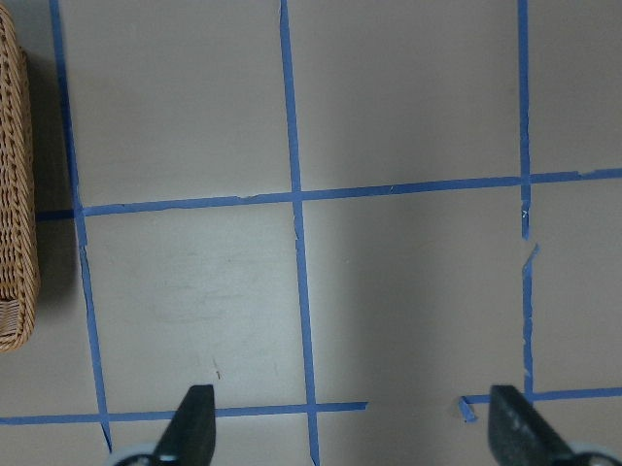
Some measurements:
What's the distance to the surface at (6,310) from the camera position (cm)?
48.1 cm.
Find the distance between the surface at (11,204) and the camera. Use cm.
44.3 cm.
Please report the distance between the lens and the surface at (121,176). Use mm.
484 mm.
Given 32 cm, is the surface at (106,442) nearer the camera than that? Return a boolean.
False
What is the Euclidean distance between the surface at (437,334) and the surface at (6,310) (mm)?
466 mm.
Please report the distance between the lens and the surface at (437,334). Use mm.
492 mm.
